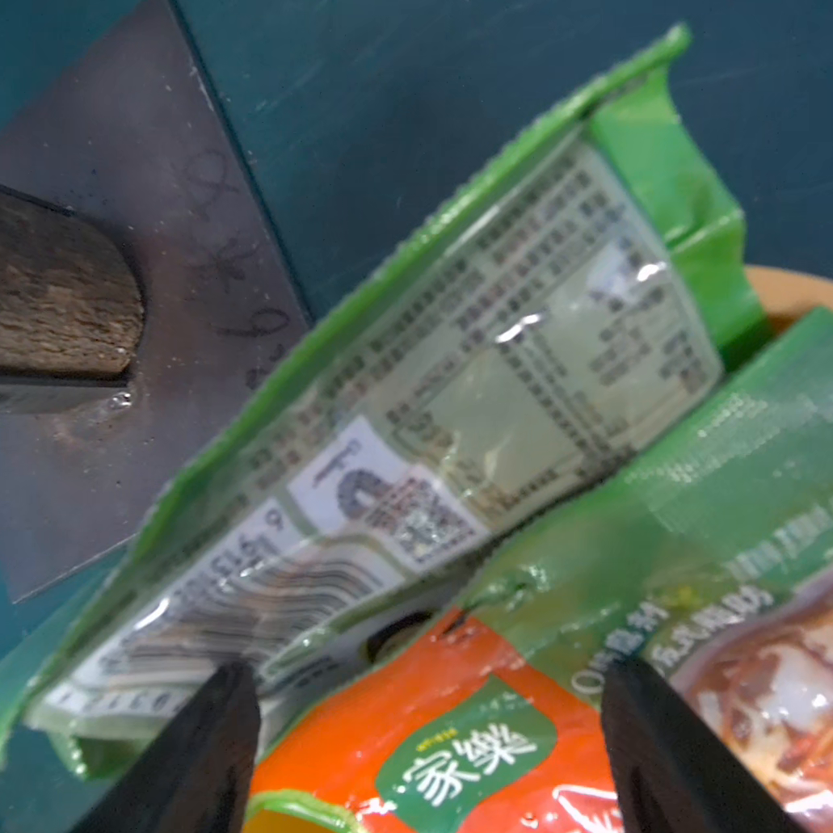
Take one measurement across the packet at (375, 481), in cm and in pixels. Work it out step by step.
Actual span ≈ 12.4 cm
Edge pixels: (68, 764), (713, 173)
Apparent span = √((713 − 68)² + (764 − 173)²) = 875 px
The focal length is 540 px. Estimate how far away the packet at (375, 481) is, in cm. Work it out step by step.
Depth = focal length × actual span / apparent span = 540 × 12.4 / 875 = 7.7 cm
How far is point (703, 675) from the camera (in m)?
0.091
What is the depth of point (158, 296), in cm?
17.5
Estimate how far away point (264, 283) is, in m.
0.163
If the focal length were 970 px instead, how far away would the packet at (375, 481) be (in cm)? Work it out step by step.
Depth = focal length × actual span / apparent span = 970 × 12.4 / 875 = 13.7 cm
